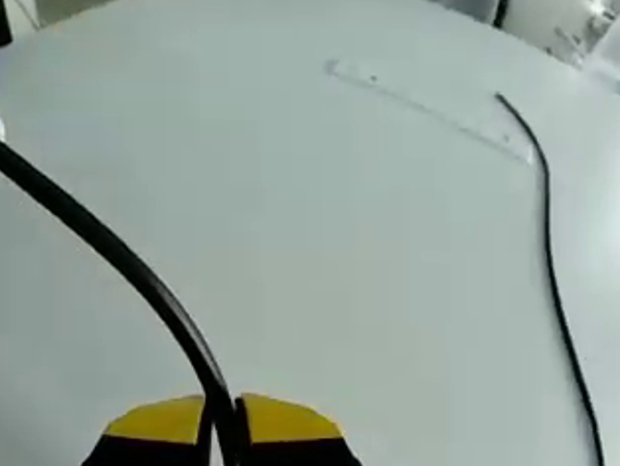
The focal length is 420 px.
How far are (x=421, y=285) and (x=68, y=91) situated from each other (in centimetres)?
43.0

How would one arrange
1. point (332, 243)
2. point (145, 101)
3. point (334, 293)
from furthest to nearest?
point (145, 101)
point (332, 243)
point (334, 293)

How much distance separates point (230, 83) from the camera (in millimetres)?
469

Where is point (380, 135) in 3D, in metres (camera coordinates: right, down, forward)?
(0.080, -0.105, 0.451)

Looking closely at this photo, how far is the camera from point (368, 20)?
28.59 inches

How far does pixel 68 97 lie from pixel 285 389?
39.2 centimetres

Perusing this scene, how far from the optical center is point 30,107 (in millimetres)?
378

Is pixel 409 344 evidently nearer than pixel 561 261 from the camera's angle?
Yes

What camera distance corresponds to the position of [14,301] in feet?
0.771

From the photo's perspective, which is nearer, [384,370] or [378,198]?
[384,370]

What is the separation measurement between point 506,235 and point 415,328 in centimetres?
15.9

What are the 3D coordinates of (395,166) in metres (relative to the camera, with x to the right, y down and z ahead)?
(0.089, -0.065, 0.417)

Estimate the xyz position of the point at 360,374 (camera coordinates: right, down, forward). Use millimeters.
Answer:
(36, 92, 263)

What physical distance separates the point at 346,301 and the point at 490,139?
0.335m

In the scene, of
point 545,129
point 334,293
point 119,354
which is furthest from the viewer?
point 545,129

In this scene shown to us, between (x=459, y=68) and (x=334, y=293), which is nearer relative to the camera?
(x=334, y=293)

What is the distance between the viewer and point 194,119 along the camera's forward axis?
0.409 metres

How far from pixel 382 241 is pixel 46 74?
0.451 metres

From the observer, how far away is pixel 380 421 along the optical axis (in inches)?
9.60

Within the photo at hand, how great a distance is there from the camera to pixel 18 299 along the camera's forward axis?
237 mm

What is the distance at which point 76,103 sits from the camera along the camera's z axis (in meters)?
0.394

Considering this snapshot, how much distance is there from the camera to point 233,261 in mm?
302

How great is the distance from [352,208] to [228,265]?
4.90 inches
